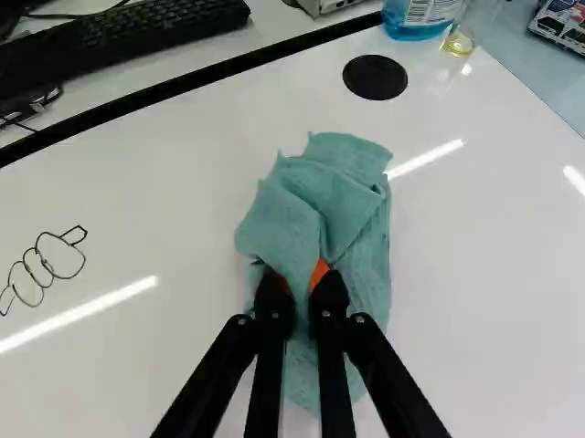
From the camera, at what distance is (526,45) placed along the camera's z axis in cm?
151.6

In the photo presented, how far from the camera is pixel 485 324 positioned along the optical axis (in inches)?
7.85

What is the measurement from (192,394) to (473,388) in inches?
8.90

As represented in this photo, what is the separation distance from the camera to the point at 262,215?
157 mm

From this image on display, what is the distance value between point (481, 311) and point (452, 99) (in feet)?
0.895

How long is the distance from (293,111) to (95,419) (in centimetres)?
37.2

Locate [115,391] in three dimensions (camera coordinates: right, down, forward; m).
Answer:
(-0.158, 0.142, 0.180)

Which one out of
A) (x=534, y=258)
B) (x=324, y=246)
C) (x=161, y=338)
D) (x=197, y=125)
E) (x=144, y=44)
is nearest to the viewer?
(x=324, y=246)

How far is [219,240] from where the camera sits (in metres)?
0.228

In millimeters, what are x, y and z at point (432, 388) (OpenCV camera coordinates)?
(113, 139, 183)

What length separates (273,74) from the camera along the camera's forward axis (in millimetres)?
311

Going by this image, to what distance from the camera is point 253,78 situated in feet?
1.011

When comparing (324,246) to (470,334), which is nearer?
(324,246)

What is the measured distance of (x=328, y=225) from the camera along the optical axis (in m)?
0.161

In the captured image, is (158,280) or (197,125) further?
(197,125)

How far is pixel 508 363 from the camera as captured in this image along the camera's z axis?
0.616 ft

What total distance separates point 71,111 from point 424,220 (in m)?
0.467
